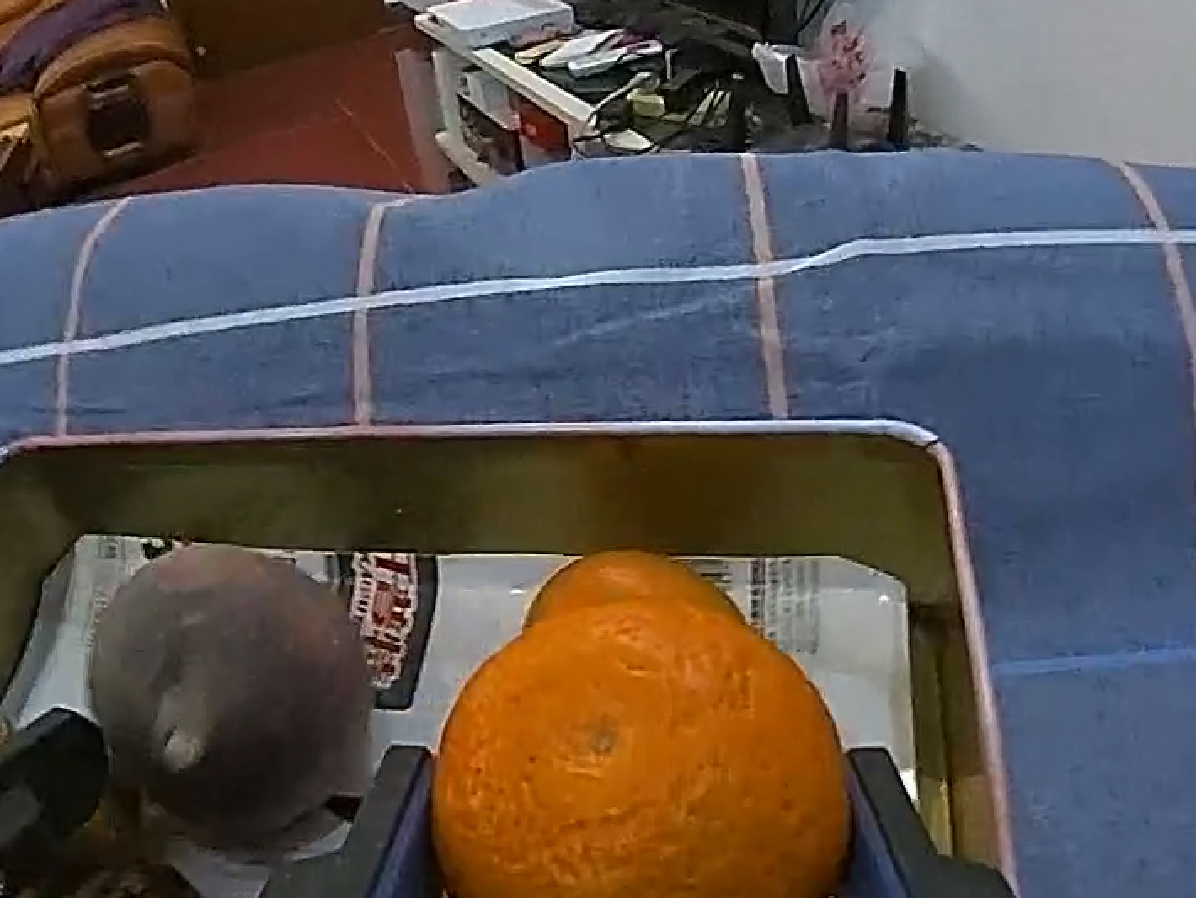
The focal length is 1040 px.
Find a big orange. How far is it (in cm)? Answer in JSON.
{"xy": [639, 816], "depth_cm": 9.3}
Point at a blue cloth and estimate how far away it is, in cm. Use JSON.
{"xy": [528, 290], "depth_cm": 22.0}
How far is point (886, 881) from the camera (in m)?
0.089
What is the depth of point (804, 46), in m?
1.382
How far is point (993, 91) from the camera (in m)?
1.183
